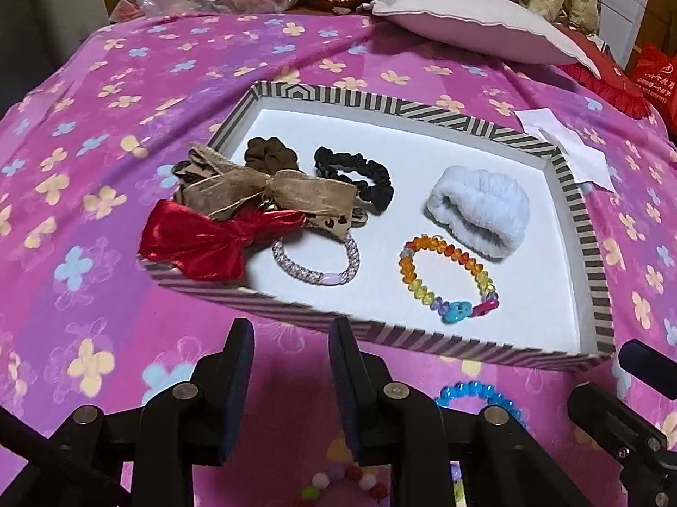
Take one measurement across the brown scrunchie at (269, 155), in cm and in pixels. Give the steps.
True size ≈ 4.3 cm
Edges: (244, 156), (297, 155)
Size in pixels = √((297 - 244)² + (156 - 155)²) = 53 px
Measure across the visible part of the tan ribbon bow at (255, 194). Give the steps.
True size ≈ 12.4 cm
Edges: (175, 173), (350, 220)
Size in pixels = √((350 - 175)² + (220 - 173)²) = 181 px
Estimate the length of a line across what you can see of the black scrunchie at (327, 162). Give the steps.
True size ≈ 7.0 cm
Edges: (316, 150), (393, 195)
Size in pixels = √((393 - 316)² + (195 - 150)²) = 89 px
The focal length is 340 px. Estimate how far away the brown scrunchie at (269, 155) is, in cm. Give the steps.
Distance = focal length × true size / size in pixels = 340 × 4.3 / 53 = 27.6 cm
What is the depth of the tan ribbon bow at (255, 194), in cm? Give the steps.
Distance = focal length × true size / size in pixels = 340 × 12.4 / 181 = 23.3 cm
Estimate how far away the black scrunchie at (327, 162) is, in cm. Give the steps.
Distance = focal length × true size / size in pixels = 340 × 7.0 / 89 = 26.7 cm
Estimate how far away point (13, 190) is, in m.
0.296
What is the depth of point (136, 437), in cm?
6.5
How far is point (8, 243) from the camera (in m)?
0.240
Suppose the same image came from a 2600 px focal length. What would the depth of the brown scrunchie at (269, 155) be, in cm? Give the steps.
Distance = focal length × true size / size in pixels = 2600 × 4.3 / 53 = 210.9 cm
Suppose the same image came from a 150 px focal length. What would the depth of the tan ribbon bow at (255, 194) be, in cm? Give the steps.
Distance = focal length × true size / size in pixels = 150 × 12.4 / 181 = 10.3 cm
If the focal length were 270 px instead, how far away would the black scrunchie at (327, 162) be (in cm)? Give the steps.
Distance = focal length × true size / size in pixels = 270 × 7.0 / 89 = 21.2 cm
